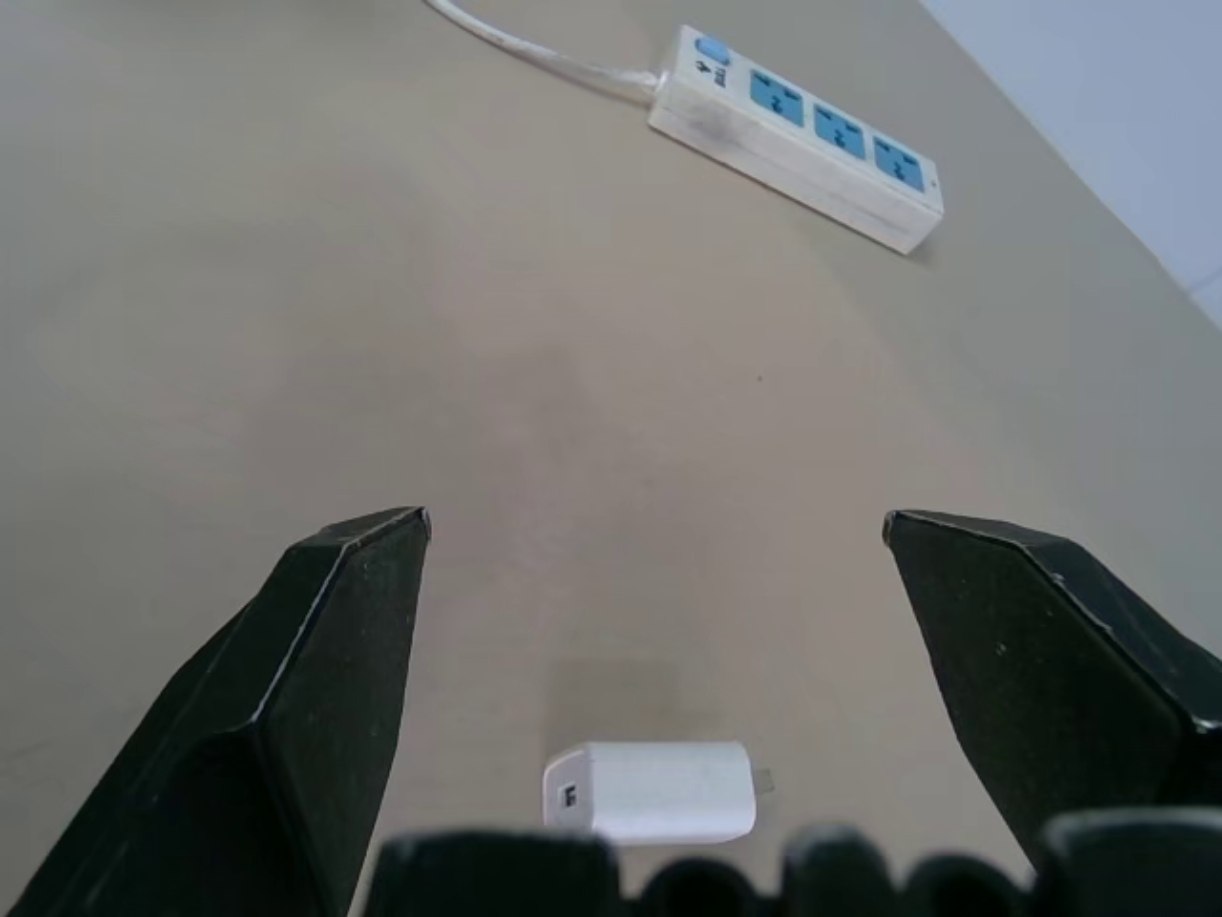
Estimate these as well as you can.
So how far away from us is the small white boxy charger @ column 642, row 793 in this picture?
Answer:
~0.190 m.
